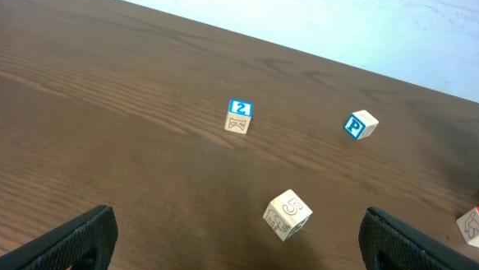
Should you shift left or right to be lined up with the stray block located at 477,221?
Right
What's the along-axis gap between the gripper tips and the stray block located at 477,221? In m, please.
0.139 m
